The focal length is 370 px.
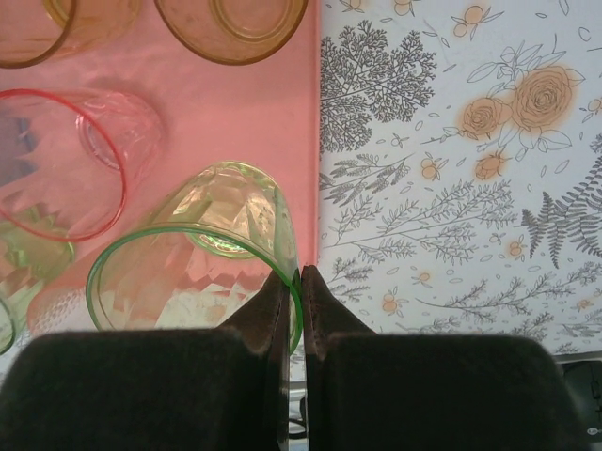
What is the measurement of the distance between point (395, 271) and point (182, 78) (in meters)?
0.229

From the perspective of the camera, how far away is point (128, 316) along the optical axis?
141mm

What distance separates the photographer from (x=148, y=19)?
9.44 inches

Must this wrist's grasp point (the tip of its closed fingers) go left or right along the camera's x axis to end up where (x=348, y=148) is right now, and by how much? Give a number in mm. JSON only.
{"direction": "right", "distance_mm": 36}

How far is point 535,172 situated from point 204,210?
0.264 meters

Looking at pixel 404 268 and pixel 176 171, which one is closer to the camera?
pixel 176 171

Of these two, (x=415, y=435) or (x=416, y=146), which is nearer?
(x=415, y=435)

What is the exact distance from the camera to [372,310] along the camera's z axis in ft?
1.133

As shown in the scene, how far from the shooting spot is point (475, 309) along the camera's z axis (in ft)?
1.122

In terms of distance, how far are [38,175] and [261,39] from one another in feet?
0.674

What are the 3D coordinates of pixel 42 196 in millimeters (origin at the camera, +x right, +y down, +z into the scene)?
(-211, -22, 298)

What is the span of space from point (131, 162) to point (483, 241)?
0.273 meters

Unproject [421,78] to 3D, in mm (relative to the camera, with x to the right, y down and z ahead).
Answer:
(82, -101, 255)

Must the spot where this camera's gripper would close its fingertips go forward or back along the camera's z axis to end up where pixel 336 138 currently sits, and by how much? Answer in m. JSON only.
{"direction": "forward", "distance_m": 0.126}

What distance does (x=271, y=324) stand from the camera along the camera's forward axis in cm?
8.6

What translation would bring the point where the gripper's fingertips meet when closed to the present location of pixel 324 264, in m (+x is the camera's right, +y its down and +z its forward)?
(0.020, 0.016, 0.175)

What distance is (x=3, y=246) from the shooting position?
0.316m

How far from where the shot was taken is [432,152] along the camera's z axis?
27.8cm

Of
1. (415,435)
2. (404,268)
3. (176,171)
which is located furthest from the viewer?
(404,268)

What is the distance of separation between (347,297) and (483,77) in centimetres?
20.7

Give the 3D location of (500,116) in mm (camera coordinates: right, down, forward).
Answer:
(143, -78, 265)

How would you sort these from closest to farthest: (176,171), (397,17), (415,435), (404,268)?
(415,435) → (397,17) → (176,171) → (404,268)

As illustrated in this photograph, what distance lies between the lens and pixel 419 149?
27.7 centimetres

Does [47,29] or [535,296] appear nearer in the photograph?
[47,29]

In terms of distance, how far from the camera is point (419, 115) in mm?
266

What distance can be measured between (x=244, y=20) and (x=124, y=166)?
0.410 feet

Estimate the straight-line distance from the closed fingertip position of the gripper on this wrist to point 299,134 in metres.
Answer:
0.148
